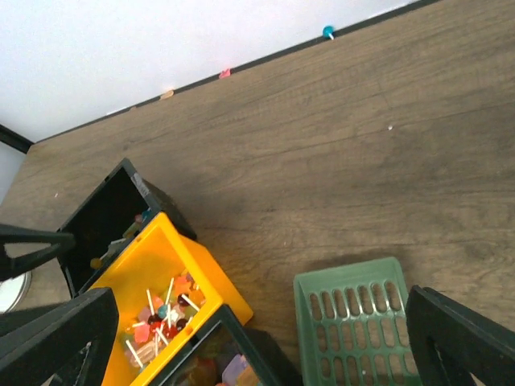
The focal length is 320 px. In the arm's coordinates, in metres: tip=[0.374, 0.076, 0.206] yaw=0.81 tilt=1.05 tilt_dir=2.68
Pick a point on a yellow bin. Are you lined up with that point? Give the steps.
Yellow bin: pixel (159, 253)
Going straight down, the gripper lands at: (373, 352)
Error right in the image ≈ -0.188 m
Error up in the image ≈ 0.092 m
Image right, in the arm's axes = (cos(yaw), sin(yaw)) = (cos(0.81), sin(0.81)) = (0.689, 0.724)
Image up, in the arm's axes = (-sin(yaw), cos(yaw)) = (-0.724, 0.689)
Move = error right × image right + error up × image up = -0.188 × (0.689, 0.724) + 0.092 × (-0.724, 0.689) = (-0.196, -0.073) m
Goal = tip + move = (0.374, 0.076) + (-0.196, -0.073) = (0.178, 0.003) m
Length of the move = √((-0.196)² + (-0.073)²) = 0.209 m
Lined up (within 0.02 m)? 0.209 ≥ 0.02, so no
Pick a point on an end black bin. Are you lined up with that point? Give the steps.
End black bin: pixel (124, 196)
Going straight down, the gripper lands at: (373, 352)
Error right in the image ≈ -0.270 m
Error up in the image ≈ 0.182 m
Image right, in the arm's axes = (cos(yaw), sin(yaw)) = (cos(0.81), sin(0.81)) = (0.689, 0.724)
Image up, in the arm's axes = (-sin(yaw), cos(yaw)) = (-0.724, 0.689)
Move = error right × image right + error up × image up = -0.270 × (0.689, 0.724) + 0.182 × (-0.724, 0.689) = (-0.318, -0.070) m
Goal = tip + move = (0.374, 0.076) + (-0.318, -0.070) = (0.056, 0.006) m
Length of the move = √((-0.318)² + (-0.070)²) = 0.326 m
Lined up (within 0.02 m)? 0.326 ≥ 0.02, so no
